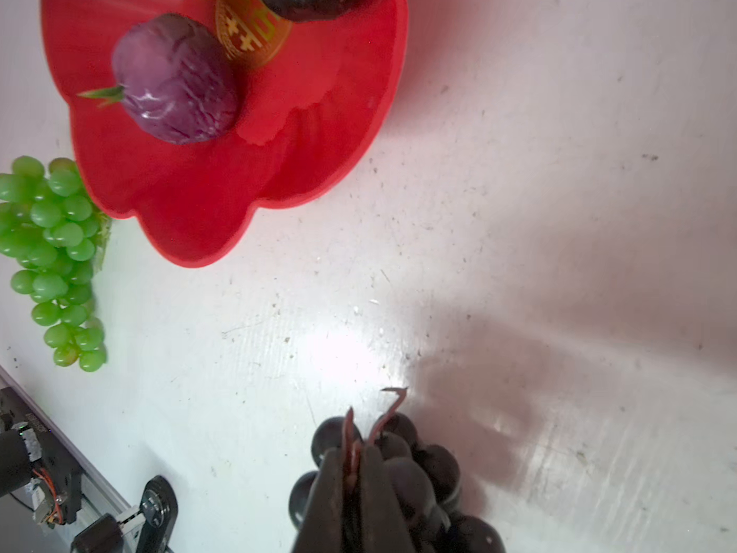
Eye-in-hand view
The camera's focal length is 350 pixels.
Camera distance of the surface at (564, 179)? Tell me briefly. The surface at (564, 179) is at a depth of 13.2 centimeters.
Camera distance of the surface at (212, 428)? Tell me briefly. The surface at (212, 428) is at a depth of 25.2 centimeters.
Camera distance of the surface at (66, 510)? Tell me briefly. The surface at (66, 510) is at a depth of 37.2 centimeters.
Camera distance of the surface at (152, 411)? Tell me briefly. The surface at (152, 411) is at a depth of 28.6 centimeters.
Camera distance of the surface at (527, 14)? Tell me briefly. The surface at (527, 14) is at a depth of 12.9 centimeters.
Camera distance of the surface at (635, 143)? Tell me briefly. The surface at (635, 143) is at a depth of 12.1 centimeters.
